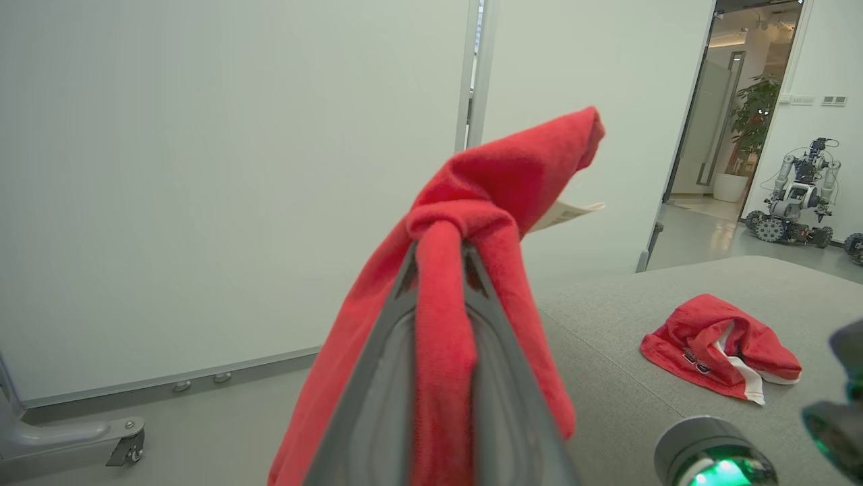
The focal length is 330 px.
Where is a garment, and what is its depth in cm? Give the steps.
Location: (711, 345)
Edge pixels: (706, 388), (745, 313)
Size in pixels = √((745 - 706)² + (388 - 313)²) = 85 px
Physical size ≈ 11.7 cm
Distance from the camera = focal length · physical size / size in pixels = 330 · 11.7 / 85 = 45.4 cm
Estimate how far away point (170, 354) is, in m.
0.696
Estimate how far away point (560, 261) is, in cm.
119.9
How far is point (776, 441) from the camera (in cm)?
36.5
